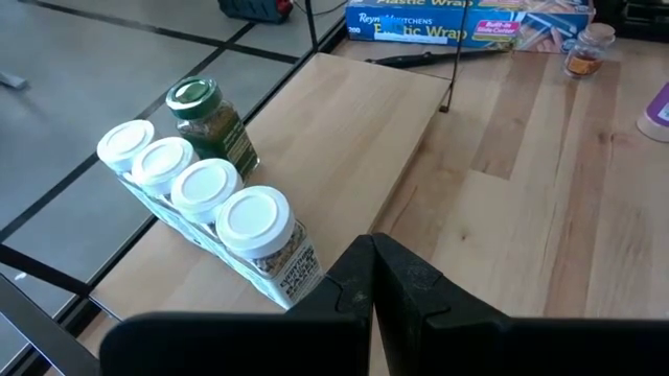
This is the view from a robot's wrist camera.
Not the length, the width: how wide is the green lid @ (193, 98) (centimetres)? Around 4.0 centimetres across.
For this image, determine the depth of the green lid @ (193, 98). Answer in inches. It's about 10.9 inches away.
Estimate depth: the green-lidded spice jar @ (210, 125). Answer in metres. I'd estimate 0.290 metres.
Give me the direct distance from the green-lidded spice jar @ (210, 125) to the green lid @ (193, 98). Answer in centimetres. 2.6 centimetres
